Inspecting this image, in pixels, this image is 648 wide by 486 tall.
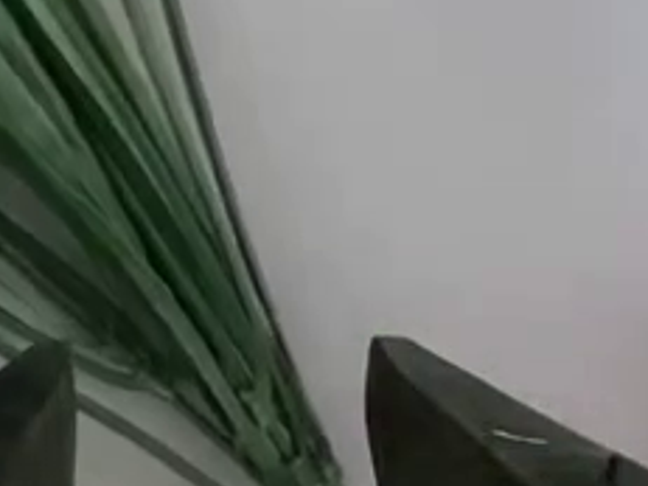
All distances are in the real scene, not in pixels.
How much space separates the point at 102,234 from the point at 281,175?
0.110ft

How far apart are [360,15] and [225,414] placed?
0.07m

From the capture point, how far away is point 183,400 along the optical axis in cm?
13.4

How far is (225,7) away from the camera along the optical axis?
141mm

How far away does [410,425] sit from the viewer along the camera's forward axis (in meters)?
0.09

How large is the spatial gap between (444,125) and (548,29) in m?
0.03

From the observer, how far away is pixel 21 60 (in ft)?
0.38

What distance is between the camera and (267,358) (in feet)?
0.46

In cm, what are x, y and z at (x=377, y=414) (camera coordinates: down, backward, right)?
(1.9, -10.5, 0.5)

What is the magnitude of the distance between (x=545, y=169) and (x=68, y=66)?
0.288ft

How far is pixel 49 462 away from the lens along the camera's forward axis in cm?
8.2

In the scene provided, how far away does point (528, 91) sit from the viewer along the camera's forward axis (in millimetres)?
167

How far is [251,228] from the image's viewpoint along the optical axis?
14.3 cm

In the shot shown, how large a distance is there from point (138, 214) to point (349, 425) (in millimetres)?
51

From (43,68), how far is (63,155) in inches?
0.48

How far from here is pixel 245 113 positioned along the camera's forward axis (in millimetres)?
143

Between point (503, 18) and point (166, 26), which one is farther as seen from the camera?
point (503, 18)

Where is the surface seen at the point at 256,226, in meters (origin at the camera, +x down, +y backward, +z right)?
(-0.003, -0.144, -0.011)

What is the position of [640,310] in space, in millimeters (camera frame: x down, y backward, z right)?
(12, -179, 55)
